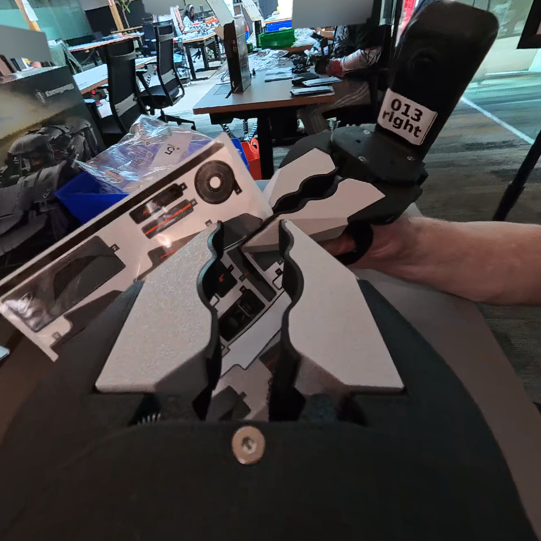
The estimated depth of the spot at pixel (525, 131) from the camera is 2305 mm.
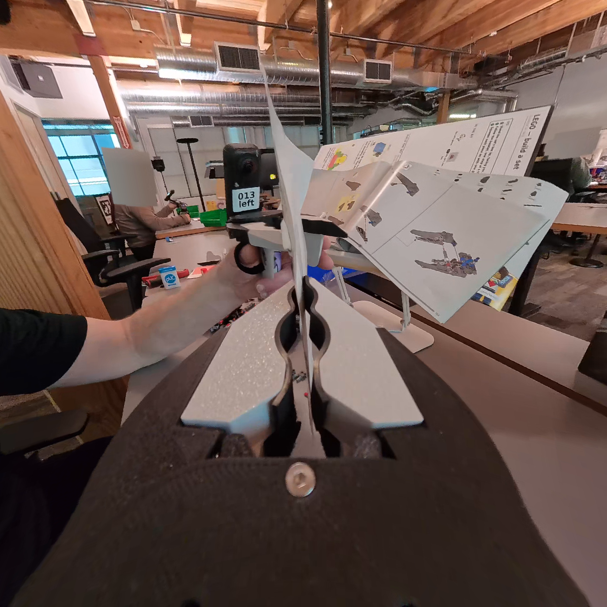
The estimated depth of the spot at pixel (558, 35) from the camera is 4689 mm.
